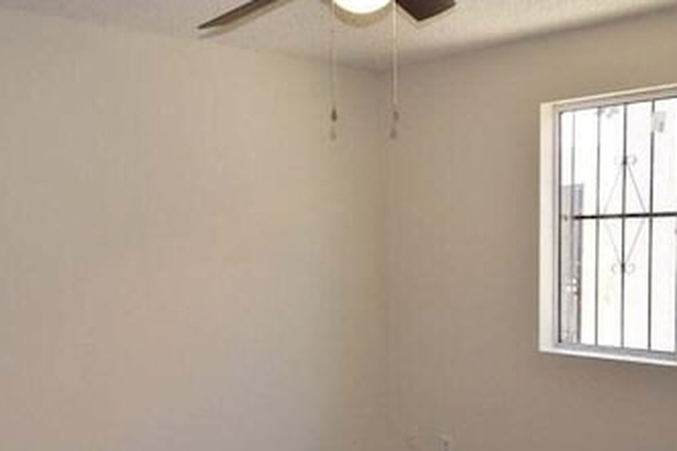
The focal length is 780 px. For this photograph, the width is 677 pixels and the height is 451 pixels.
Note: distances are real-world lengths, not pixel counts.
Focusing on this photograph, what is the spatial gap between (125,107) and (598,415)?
267cm

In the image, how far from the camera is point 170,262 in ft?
11.9

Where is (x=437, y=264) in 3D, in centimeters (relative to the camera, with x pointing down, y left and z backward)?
(23, -55, -447)

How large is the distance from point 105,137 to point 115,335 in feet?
2.90

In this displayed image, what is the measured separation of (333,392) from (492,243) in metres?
1.20

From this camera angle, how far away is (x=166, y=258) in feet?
11.8

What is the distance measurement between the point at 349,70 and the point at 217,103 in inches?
39.7

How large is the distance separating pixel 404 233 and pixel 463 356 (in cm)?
79

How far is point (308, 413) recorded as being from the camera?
425 centimetres

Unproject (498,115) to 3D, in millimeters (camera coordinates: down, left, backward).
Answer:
(-564, -819, -4221)

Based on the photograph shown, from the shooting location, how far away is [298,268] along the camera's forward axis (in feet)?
13.9

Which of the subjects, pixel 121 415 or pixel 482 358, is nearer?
pixel 121 415

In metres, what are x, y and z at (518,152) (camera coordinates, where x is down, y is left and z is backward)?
(-0.37, -0.91, -4.15)

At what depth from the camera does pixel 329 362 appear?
4377 mm

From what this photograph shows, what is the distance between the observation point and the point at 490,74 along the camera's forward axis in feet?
13.9

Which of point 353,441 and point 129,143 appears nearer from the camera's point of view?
point 129,143

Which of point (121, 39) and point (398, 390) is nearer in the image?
point (121, 39)

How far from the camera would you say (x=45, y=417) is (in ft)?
10.3

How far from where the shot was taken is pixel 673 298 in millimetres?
3763

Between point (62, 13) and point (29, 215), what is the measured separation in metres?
0.85

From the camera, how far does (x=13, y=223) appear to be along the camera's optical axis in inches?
121
